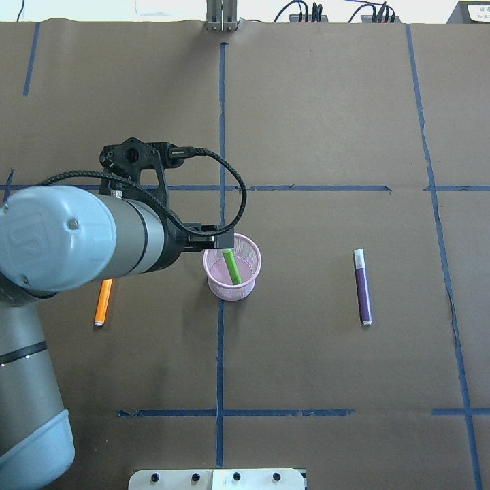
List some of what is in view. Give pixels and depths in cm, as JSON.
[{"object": "purple highlighter pen", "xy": [363, 291], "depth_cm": 81.7}, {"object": "aluminium frame post", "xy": [221, 15], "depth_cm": 99.2}]
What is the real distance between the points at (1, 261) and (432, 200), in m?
0.78
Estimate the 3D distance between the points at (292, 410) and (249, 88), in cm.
63.1
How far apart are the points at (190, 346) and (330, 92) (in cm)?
58.1
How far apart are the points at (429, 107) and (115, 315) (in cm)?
73.8
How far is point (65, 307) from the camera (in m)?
0.81
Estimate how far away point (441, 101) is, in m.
0.97
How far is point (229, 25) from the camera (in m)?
1.02
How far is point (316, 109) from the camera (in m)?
0.97
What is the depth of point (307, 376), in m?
0.78
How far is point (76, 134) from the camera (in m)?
0.93
